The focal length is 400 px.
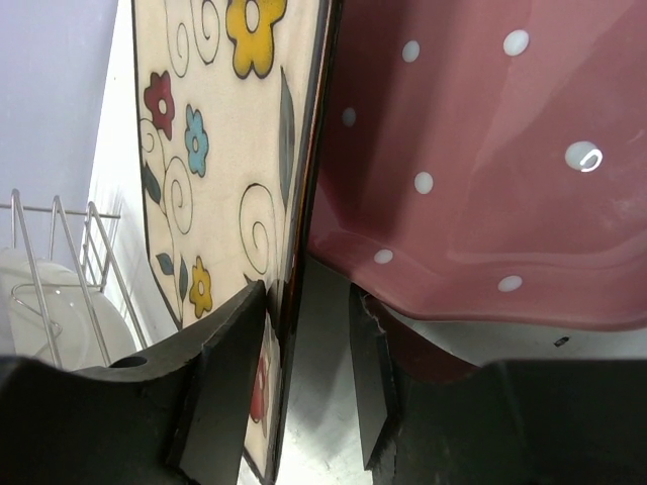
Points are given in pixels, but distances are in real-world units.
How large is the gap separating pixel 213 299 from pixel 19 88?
1.032 feet

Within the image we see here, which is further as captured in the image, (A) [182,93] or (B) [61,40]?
(B) [61,40]

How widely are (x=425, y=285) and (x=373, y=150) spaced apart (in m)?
0.050

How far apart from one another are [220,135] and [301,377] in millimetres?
118

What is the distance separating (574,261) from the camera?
0.098 m

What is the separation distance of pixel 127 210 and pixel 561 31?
0.358m

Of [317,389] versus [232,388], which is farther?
[317,389]

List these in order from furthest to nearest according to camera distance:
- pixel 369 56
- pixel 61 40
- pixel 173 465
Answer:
pixel 61 40 → pixel 369 56 → pixel 173 465

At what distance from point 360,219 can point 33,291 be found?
0.259 m

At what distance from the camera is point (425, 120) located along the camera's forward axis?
0.402ft

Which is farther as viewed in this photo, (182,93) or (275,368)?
(182,93)

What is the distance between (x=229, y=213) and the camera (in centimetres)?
16.9

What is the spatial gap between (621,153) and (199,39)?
15.9cm

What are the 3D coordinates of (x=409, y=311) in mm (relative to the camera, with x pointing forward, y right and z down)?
(128, 28, 20)

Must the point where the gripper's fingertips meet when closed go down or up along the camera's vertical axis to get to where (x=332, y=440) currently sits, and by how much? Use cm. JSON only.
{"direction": "down", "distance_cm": 7.1}

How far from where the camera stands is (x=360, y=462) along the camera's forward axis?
168 mm

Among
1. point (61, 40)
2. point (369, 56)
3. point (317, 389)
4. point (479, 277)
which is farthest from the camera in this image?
point (61, 40)

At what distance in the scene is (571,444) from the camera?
0.030 m

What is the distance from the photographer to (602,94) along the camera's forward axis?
89 mm

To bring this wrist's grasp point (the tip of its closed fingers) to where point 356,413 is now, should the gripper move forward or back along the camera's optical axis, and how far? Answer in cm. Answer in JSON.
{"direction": "forward", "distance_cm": 1.9}

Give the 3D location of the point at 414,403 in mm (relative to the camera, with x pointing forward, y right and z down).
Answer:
(54, 12, 21)

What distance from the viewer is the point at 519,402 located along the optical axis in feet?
0.109

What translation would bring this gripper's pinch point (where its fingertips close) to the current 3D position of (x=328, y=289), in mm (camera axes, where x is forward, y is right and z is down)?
(25, 8, 1)

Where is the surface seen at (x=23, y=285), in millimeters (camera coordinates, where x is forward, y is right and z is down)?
(274, -210, 26)

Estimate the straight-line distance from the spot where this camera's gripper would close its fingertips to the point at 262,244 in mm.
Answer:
25

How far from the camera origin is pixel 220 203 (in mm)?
175

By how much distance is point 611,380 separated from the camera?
0.034 meters
